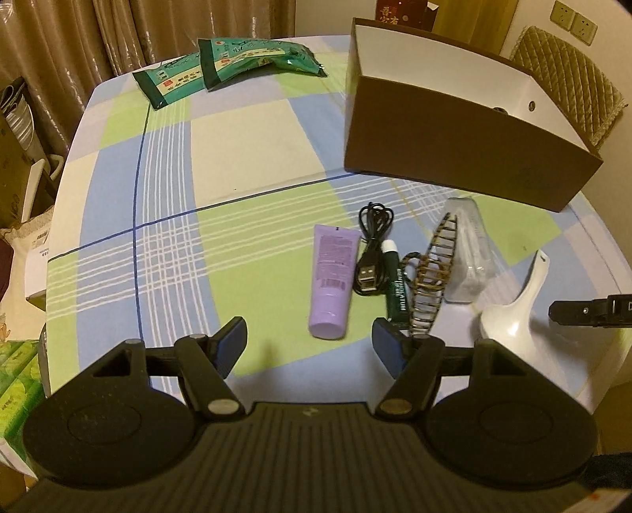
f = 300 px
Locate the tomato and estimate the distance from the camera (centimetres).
I can't answer that: there isn't a tomato in the photo.
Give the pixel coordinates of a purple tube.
(332,280)
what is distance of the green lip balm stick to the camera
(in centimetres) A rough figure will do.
~24 centimeters
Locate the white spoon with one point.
(514,312)
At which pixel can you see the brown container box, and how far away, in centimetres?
(454,146), 27 centimeters
